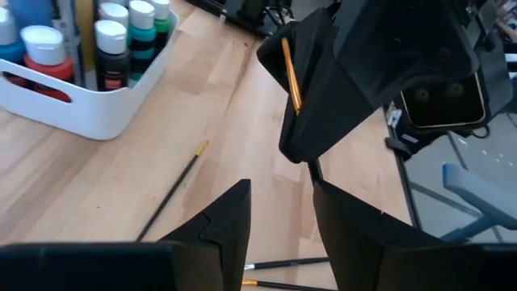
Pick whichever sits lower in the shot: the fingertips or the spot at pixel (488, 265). In the shot, the spot at pixel (488, 265) appears lower than the fingertips.
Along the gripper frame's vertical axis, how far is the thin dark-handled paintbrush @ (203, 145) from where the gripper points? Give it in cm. It's 6 centimetres down.
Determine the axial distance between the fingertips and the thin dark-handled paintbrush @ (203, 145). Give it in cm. Close to 23 centimetres.
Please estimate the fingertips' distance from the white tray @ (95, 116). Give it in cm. The white tray @ (95, 116) is 24 centimetres away.
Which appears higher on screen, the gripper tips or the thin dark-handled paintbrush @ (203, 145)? In the image, the thin dark-handled paintbrush @ (203, 145) appears higher than the gripper tips.
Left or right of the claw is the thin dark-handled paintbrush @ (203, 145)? That's left.
